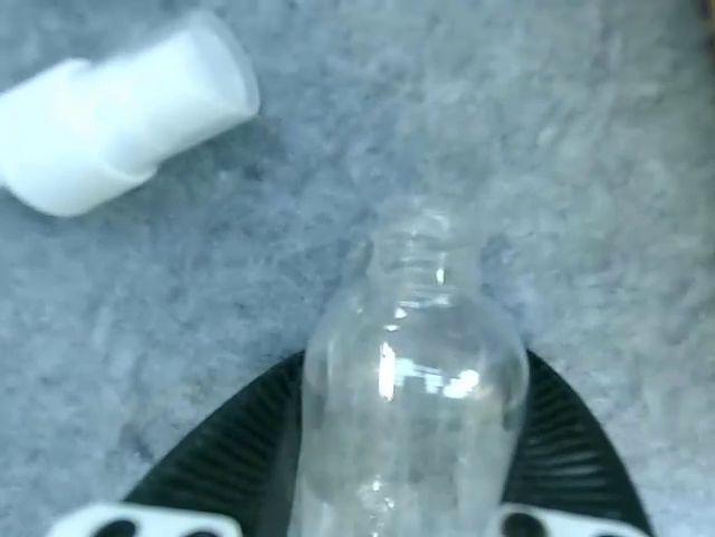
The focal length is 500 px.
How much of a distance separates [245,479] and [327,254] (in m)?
0.044

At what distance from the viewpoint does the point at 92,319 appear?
4.29 inches

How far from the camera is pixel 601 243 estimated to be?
0.100m

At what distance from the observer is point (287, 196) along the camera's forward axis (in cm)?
9.8

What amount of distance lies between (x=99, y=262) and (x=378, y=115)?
0.064 m

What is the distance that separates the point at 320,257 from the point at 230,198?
0.069 ft

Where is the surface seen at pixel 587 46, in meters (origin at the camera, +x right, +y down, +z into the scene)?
(0.037, -0.038, 0.087)

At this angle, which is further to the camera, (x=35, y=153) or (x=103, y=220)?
(x=103, y=220)

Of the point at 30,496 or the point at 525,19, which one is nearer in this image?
the point at 525,19

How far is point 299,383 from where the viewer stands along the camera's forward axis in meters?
0.108

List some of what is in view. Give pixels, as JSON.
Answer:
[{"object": "uncapped bottle", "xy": [410, 335]}]

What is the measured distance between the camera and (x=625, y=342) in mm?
107

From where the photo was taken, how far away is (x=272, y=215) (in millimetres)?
100

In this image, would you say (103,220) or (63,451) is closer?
(103,220)

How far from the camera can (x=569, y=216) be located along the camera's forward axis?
98 mm

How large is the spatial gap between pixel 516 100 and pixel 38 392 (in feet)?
0.397

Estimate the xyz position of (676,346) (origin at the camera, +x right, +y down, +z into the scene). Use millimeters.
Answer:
(65, 16, 107)

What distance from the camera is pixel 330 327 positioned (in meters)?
0.104
